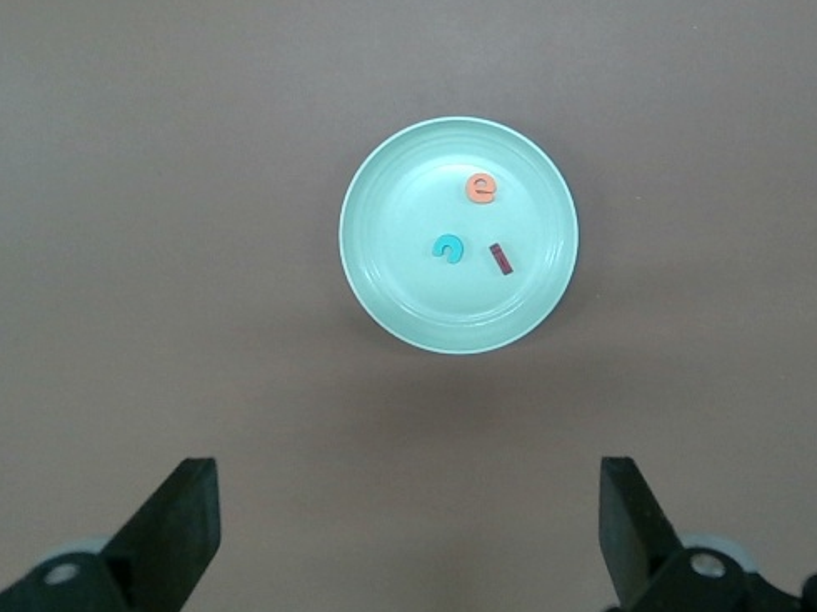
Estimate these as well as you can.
- gripper advance to level with the green plate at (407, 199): 39.3 centimetres
- alignment offset from the gripper's centerline to the green plate: Left by 2.8 centimetres, then up by 5.2 centimetres
